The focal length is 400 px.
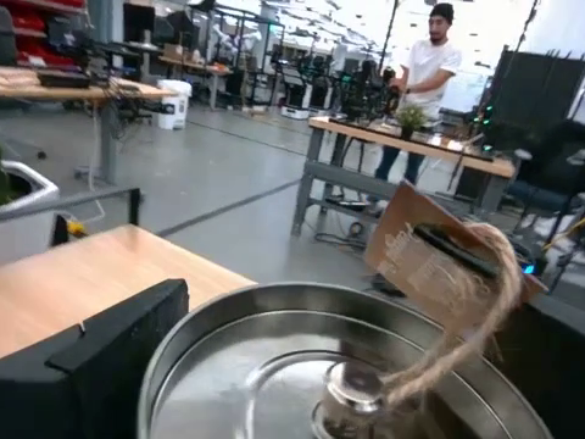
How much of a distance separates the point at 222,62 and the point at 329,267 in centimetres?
406.4

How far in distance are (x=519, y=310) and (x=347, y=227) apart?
2.970m

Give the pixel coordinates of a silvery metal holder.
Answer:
(338, 365)

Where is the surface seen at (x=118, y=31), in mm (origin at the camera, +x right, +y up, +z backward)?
(-2139, 2315, -4790)

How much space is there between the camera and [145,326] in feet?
0.263

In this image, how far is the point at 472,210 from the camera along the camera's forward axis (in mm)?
2317

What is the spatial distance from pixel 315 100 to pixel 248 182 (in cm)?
235.0

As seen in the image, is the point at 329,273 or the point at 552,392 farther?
the point at 329,273

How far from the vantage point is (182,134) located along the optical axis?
4748mm

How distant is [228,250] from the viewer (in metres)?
2.446

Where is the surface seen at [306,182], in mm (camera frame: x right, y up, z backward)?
(93, 250, -2662)

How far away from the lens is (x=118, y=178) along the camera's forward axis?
3.135 metres

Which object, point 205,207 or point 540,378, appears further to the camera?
point 205,207

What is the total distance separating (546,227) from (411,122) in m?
1.400

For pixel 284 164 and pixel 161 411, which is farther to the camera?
pixel 284 164

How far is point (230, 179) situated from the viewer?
11.915 ft

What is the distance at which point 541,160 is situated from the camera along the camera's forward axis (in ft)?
9.576

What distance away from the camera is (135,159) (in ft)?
11.946
